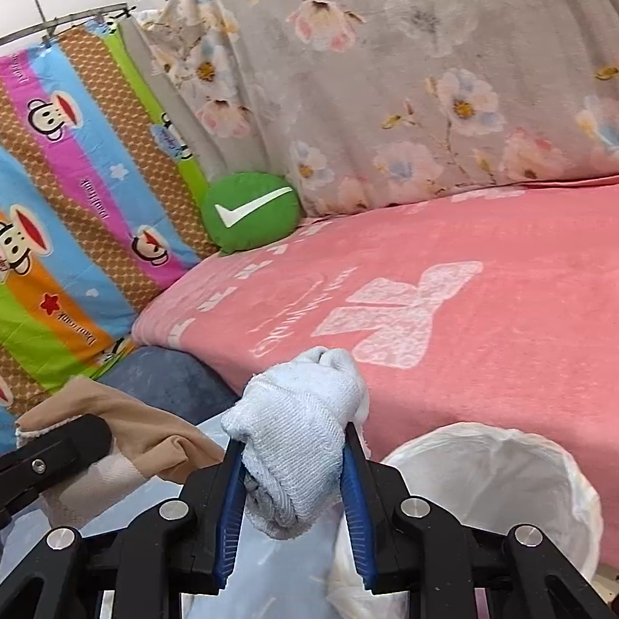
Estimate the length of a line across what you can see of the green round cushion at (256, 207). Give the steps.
True size ≈ 34.9 cm
Edges: (203, 221), (298, 197)
Size in the image = √((298 − 203)² + (221 − 197)²) = 98 px
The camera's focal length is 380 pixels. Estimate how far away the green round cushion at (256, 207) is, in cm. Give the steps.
Depth = focal length × true size ÷ size in the image = 380 × 34.9 ÷ 98 = 135.3 cm
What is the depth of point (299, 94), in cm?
91.4
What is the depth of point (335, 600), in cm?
27.2
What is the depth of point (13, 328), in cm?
86.5
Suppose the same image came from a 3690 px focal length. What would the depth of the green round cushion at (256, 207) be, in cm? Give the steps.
Depth = focal length × true size ÷ size in the image = 3690 × 34.9 ÷ 98 = 1314.1 cm
